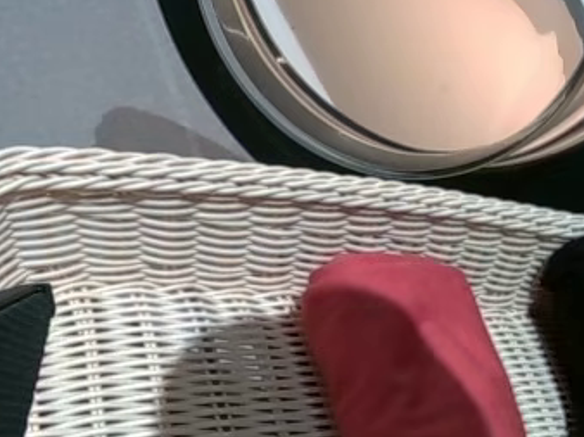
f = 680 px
Q: Tell which is farther away: the surface at [443, 232] or the surface at [113, 313].
A: surface at [443, 232]
Q: Distance of the surface at [192, 323] from the lens? I need it in m. Number only.
A: 0.286
Q: Under 0.4 m from the camera, the surface at [453, 429]?
A: yes
Q: What's the distance between the surface at [367, 341] and the surface at [192, 323]? I need it in m. Number only.
A: 0.073
Q: What's the distance from my viewpoint to the surface at [367, 341]? I need it in m. Number only.
A: 0.275
Q: What's the depth of the surface at [431, 354] in this frame? I need it in m. Number only.
A: 0.277
Q: Distance of the surface at [106, 228] from the lens? I need it in m. Number only.
A: 0.262
Q: How far is the surface at [443, 232] to the surface at [106, 228]? I need it in m. Number only.
A: 0.161
